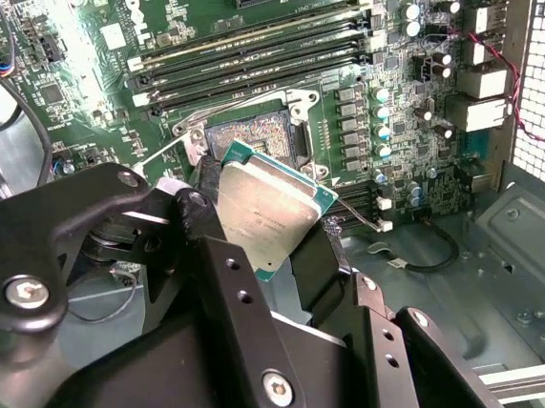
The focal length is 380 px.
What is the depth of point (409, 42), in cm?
24.0
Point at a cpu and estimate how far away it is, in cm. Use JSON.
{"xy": [269, 202], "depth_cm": 14.3}
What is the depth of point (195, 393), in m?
0.063
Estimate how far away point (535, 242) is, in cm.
21.1
